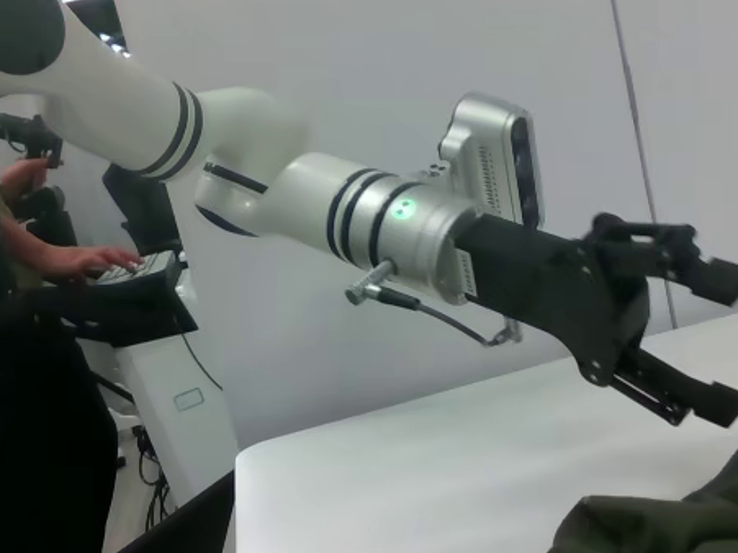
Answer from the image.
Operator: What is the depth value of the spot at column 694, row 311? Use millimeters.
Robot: The camera is 886 millimeters from the spot at column 694, row 311.
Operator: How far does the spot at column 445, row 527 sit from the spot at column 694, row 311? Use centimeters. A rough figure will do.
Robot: The distance is about 40 centimeters.
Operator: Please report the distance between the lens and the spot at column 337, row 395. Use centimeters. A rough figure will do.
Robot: 87 centimeters, roughly.
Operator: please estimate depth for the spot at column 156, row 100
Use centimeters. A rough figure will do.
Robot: Close to 59 centimeters.
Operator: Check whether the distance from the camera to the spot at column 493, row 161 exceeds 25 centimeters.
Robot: Yes
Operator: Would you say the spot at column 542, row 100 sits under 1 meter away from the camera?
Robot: Yes
